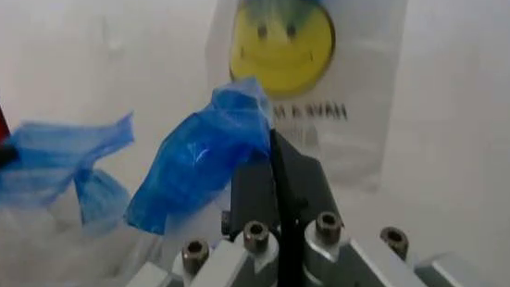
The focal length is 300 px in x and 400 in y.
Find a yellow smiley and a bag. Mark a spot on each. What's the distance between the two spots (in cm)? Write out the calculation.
Yellow smiley: pixel (283, 31), depth ≈ 40.3 cm
Bag: pixel (308, 19), depth ≈ 39.5 cm
Offset across the image ≈ 3.3 cm
Depth offset = 40.3 − 39.5 = 0.8 cm
Total distance = √(offset across the image² + depth offset²) = √(3.3² + 0.8²) = 3.4 cm
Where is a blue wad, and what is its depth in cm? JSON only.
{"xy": [197, 160], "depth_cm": 12.7}
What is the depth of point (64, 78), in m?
0.650
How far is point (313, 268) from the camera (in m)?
0.083
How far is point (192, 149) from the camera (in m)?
0.127
